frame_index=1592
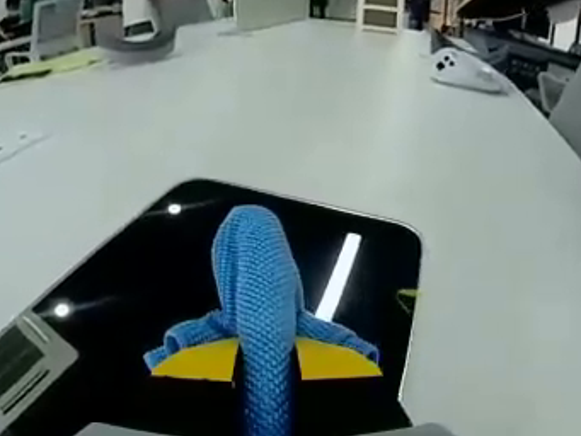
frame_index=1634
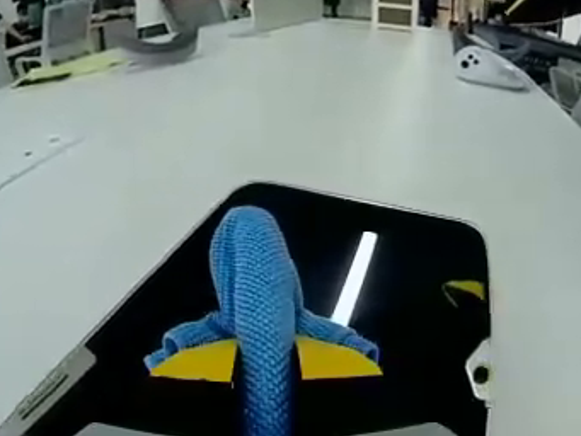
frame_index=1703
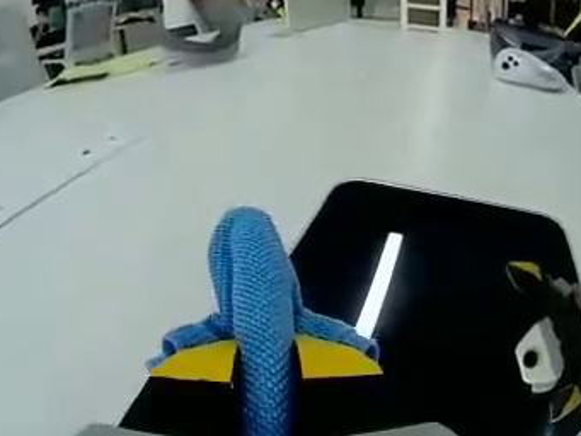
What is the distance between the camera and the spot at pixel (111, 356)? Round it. 13 cm
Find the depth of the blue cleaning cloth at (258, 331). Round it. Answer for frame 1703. 10 cm
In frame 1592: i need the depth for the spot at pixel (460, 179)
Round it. 27 cm
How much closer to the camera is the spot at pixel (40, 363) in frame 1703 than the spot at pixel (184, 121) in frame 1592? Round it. 22 cm
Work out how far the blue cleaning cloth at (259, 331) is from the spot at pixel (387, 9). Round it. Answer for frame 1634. 142 cm
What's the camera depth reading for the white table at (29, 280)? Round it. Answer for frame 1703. 17 cm
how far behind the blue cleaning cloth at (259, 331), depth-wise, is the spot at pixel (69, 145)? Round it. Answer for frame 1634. 21 cm
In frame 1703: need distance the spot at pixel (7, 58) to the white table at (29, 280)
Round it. 91 cm
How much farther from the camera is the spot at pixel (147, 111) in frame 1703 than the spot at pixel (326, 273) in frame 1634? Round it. 24 cm
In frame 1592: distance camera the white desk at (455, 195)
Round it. 25 cm
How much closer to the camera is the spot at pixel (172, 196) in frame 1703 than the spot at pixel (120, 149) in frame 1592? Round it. 5 cm
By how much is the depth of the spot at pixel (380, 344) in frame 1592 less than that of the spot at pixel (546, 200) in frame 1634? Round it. 9 cm
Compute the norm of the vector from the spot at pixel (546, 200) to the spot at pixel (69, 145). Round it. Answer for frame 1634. 44 cm
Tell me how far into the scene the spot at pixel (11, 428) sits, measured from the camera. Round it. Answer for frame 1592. 9 cm
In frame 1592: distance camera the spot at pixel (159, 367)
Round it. 9 cm
